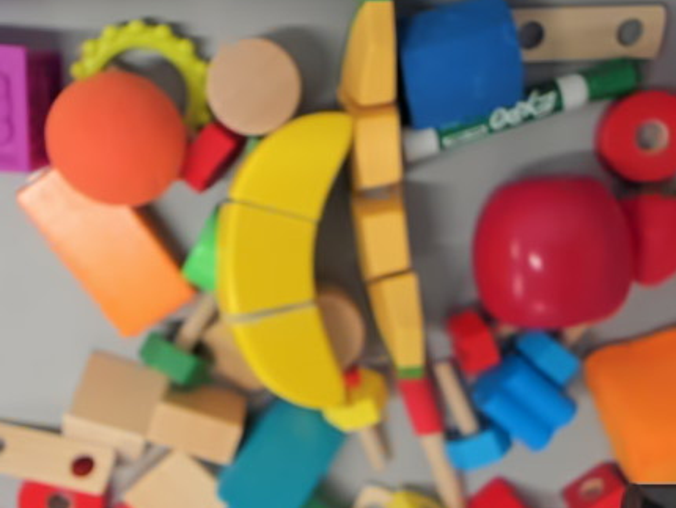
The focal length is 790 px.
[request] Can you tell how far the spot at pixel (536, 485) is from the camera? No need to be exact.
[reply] about 18 inches
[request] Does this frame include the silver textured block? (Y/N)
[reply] N
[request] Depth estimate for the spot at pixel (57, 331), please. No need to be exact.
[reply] about 17 inches
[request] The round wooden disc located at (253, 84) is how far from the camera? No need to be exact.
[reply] about 14 inches
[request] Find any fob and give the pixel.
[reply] The camera can't see the fob from here.
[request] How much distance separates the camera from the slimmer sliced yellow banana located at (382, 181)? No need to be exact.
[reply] about 15 inches
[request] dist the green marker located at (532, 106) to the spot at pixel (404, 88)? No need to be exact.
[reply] about 3 inches
